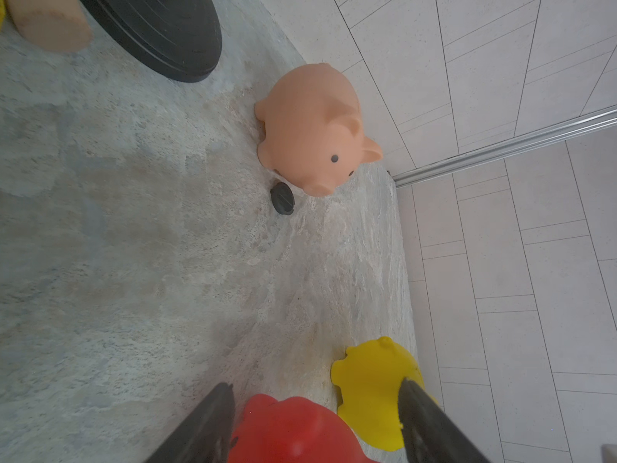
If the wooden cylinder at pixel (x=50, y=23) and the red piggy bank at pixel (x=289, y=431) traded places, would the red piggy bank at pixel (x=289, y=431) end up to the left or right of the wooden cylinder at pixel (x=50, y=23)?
left
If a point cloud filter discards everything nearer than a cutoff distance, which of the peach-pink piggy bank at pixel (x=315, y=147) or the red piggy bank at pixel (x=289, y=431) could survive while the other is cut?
the peach-pink piggy bank
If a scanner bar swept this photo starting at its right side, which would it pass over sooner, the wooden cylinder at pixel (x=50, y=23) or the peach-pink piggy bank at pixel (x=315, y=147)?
the peach-pink piggy bank
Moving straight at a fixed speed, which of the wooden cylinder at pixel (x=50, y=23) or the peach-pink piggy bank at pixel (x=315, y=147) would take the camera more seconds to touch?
the peach-pink piggy bank
